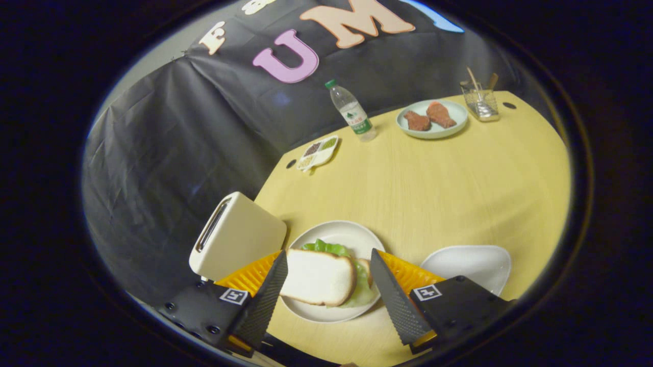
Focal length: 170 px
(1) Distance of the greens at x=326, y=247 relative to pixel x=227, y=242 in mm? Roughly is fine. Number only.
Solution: 180
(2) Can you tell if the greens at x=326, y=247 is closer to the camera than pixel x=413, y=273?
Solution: no
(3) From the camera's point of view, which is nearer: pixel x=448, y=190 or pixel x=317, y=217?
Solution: pixel x=448, y=190
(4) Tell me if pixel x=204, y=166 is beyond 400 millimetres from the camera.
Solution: yes
